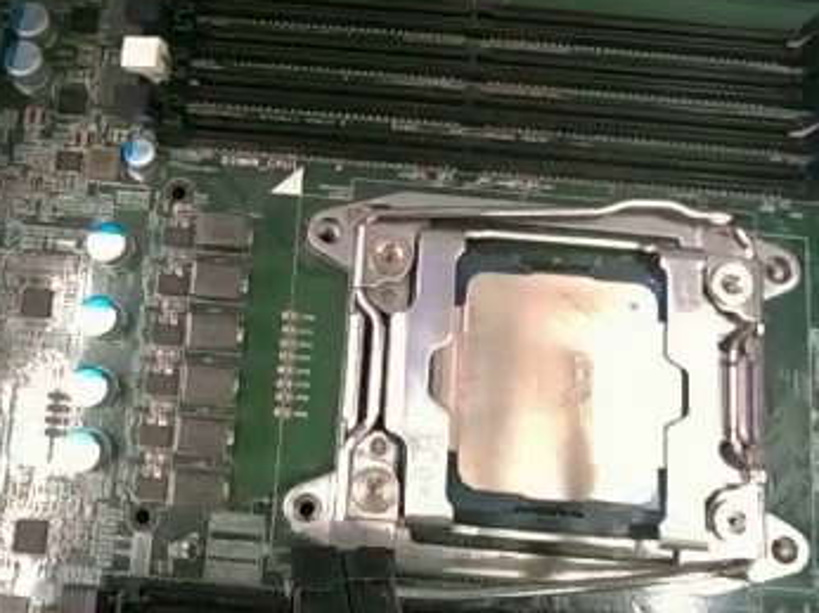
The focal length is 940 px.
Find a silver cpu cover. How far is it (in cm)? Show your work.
Pixel: (557, 365)
Edges: (345, 383), (761, 396)
Size in the image = sqrt((761 - 345)^2 + (396 - 383)^2) = 416 px
Physical size ≈ 8.2 cm
Distance = focal length * physical size / size in the image = 940 * 8.2 / 416 = 18.5 cm
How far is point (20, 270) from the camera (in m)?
0.20
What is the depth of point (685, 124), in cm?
19.8
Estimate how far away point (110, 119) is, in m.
0.20
